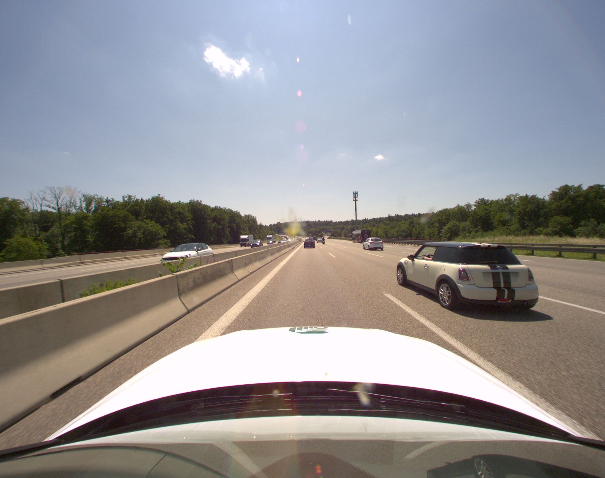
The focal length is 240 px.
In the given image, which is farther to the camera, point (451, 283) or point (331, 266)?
point (331, 266)

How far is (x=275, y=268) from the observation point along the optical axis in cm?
1193

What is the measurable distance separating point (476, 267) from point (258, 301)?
458 centimetres

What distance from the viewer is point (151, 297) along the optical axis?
13.4 feet

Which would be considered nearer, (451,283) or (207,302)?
(451,283)

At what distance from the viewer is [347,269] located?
36.8 feet

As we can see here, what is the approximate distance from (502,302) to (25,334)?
5.81 m

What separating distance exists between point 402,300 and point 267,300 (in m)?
3.26

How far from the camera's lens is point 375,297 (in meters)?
5.90

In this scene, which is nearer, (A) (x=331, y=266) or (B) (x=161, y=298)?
(B) (x=161, y=298)

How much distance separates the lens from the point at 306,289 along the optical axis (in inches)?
277

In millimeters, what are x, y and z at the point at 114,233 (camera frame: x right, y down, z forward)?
(-56249, -1736, 72254)

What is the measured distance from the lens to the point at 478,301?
4103mm

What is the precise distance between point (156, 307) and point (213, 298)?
194 cm

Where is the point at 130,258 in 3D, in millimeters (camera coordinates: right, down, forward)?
(-22919, 2546, 32231)

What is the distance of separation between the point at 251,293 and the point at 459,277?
16.1 ft

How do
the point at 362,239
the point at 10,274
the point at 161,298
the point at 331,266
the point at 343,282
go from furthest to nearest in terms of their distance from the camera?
the point at 362,239 → the point at 10,274 → the point at 331,266 → the point at 343,282 → the point at 161,298

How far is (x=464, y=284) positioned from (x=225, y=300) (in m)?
5.12

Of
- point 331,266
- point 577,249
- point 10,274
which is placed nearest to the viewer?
point 331,266

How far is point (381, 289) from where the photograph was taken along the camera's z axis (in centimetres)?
692

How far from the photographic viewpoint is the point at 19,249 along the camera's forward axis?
161 feet

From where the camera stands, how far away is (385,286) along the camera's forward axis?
7.23 meters

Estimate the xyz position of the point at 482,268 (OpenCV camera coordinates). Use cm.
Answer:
(322, 51, 426)
